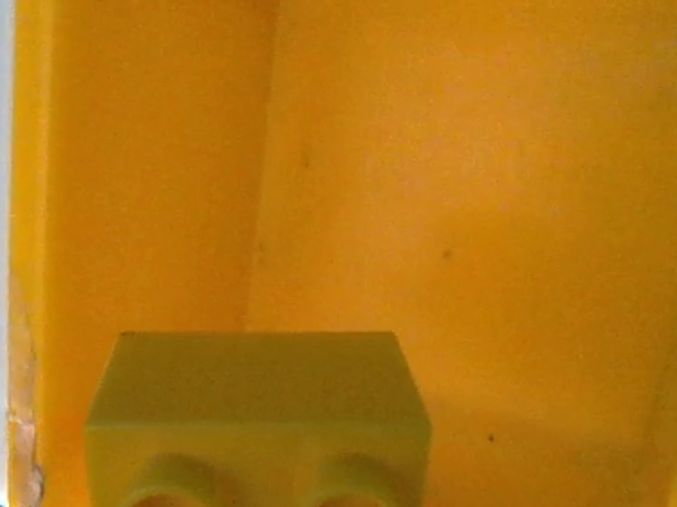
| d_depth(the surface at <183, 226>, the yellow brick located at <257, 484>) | 8.8 centimetres |
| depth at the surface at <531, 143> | 16.0 centimetres |
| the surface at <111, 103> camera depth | 12.4 centimetres |
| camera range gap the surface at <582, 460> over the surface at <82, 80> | 4.7 centimetres |
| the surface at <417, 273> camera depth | 17.1 centimetres |
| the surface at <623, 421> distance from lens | 16.0 centimetres |
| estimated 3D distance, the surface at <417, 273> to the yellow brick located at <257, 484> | 11.2 centimetres |
